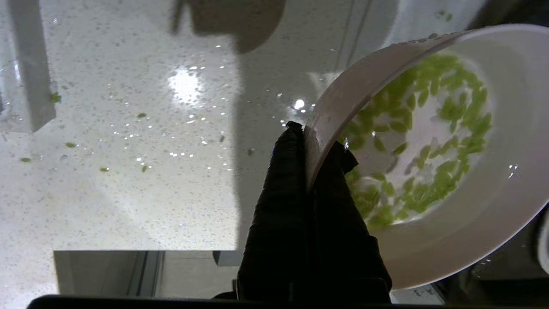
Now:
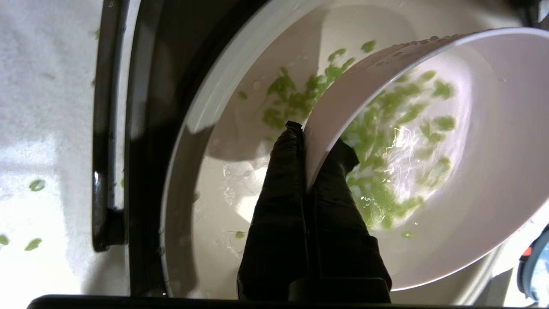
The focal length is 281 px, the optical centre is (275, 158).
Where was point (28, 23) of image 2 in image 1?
out of view
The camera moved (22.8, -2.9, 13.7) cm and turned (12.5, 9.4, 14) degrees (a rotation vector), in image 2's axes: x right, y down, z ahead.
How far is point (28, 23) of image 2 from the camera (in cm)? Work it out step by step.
Same point in image 1: out of view, so can't triangulate
Depth ≈ 19.5 cm
